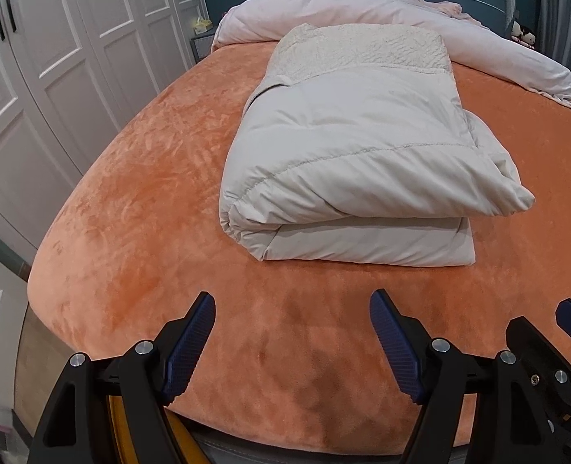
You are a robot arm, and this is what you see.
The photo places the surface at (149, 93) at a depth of 50.0 in.
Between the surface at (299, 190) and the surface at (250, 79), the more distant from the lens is the surface at (250, 79).
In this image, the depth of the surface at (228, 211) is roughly 8.3 in.
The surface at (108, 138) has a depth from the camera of 41.5 in.
